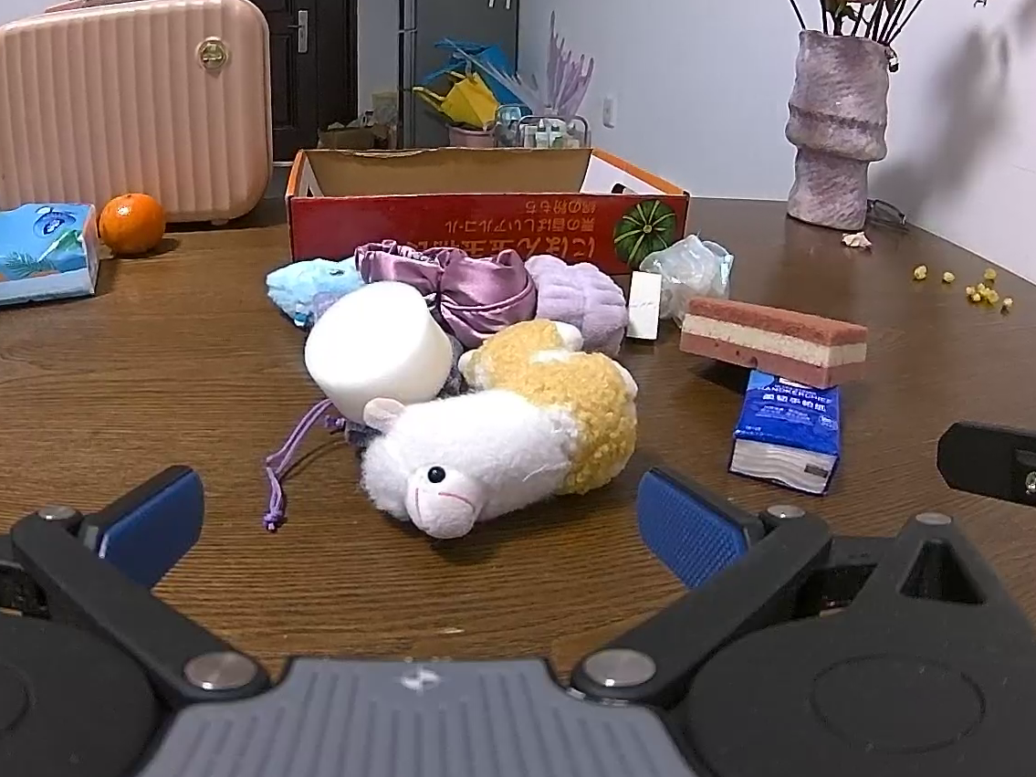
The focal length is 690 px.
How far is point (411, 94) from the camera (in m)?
3.090
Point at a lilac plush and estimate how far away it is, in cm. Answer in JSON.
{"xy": [580, 297], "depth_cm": 38.6}
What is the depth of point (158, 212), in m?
0.595
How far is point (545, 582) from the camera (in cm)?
23.7
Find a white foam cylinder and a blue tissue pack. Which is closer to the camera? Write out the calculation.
White foam cylinder: at (378, 341), depth ≈ 28.3 cm
Blue tissue pack: at (33, 251), depth ≈ 46.3 cm
Compare the depths: 28.3 < 46.3
Closer to the camera: white foam cylinder
